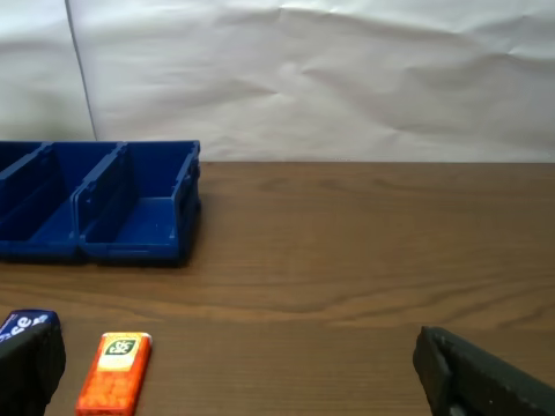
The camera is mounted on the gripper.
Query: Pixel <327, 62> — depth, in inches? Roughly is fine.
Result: 21in
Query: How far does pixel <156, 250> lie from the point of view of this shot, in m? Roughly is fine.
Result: 0.35m
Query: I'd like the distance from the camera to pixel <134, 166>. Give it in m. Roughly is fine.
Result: 0.47m
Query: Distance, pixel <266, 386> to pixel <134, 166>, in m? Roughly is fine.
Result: 0.32m
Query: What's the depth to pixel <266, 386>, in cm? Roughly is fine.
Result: 27cm
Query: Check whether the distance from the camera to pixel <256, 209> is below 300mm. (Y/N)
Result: N
